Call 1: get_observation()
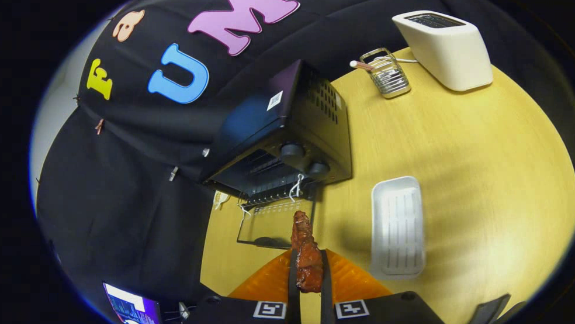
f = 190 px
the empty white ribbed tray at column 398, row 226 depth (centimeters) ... 21.0
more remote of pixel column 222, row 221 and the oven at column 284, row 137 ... pixel column 222, row 221
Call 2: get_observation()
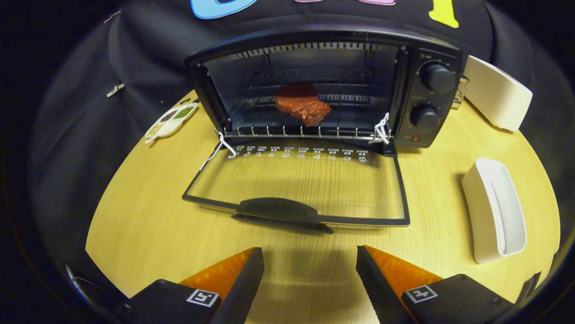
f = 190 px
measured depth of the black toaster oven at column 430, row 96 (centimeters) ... 16.1
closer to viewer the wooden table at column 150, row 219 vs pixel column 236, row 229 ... pixel column 236, row 229
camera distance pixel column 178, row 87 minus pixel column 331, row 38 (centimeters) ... 53.6
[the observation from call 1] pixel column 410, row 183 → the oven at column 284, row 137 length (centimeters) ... 18.8
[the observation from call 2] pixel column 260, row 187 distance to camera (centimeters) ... 26.0
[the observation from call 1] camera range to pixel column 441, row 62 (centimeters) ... 20.9
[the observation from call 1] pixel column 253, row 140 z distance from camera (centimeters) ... 28.5
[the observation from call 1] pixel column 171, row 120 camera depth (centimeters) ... 86.8
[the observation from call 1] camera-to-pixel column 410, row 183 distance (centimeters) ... 21.5
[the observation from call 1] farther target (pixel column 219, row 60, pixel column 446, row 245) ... pixel column 219, row 60
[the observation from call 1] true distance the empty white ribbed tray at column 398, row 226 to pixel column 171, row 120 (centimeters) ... 107.7
